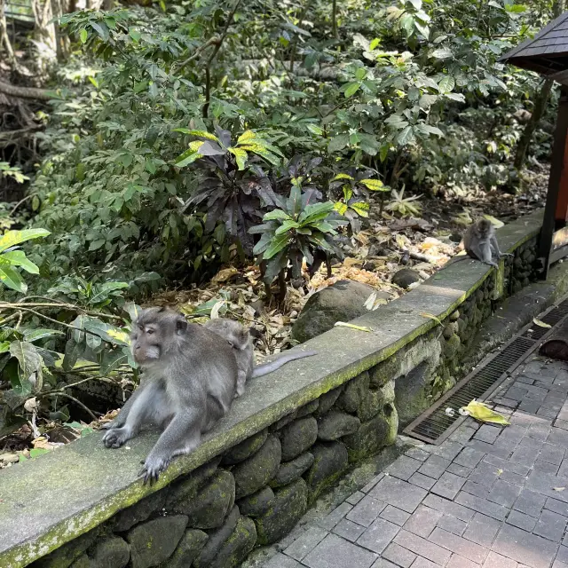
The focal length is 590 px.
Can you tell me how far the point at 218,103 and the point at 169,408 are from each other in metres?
2.90

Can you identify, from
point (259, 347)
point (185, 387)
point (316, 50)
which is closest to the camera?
point (185, 387)

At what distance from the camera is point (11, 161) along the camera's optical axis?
36.7ft

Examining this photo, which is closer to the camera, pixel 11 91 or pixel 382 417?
pixel 382 417

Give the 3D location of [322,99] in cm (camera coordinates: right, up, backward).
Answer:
(42, 199, -635)

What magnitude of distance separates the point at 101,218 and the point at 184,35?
1.91 metres

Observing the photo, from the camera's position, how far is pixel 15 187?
11.1 m

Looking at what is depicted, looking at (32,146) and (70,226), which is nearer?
(70,226)

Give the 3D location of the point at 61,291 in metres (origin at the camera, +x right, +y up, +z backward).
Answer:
(-1.36, -0.05, -3.60)

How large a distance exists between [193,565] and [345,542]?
777 mm

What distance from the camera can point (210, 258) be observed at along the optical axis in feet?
18.1

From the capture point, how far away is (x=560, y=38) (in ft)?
16.5

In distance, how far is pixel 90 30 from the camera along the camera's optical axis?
441 cm

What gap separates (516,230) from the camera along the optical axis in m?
6.95

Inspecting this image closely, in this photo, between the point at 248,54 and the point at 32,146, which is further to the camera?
the point at 32,146

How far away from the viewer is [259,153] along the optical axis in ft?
13.0

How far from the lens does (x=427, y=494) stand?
318 centimetres

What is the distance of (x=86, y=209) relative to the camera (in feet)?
16.6

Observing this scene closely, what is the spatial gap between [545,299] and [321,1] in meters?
5.21

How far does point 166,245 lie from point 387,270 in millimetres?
2165

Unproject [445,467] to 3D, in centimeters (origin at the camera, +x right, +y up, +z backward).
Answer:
(94, -107, -344)

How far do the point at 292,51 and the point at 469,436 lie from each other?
517 centimetres

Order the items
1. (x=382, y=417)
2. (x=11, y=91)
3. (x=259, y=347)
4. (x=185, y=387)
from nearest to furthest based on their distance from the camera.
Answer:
(x=185, y=387) → (x=382, y=417) → (x=259, y=347) → (x=11, y=91)
